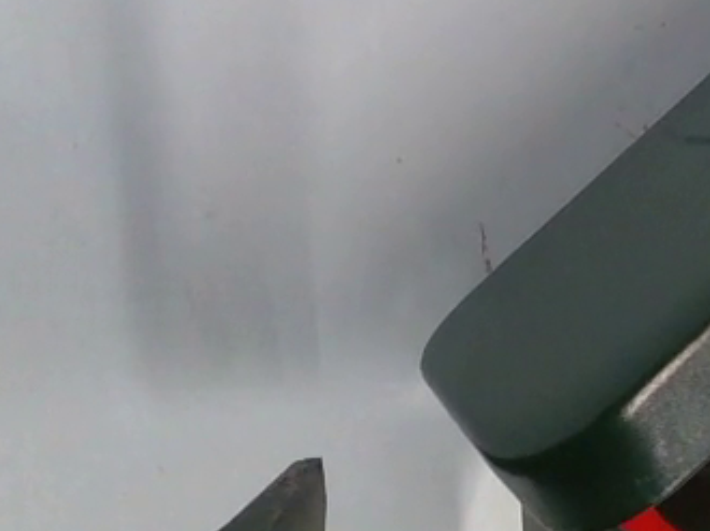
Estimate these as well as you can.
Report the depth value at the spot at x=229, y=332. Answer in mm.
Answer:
Approximately 171 mm.
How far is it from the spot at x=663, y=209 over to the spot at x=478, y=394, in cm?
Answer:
Around 3.8 cm.
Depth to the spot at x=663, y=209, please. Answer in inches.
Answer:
It's 4.7 in away.
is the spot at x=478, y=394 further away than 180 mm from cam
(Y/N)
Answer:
N
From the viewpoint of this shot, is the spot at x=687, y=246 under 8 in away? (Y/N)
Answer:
Y
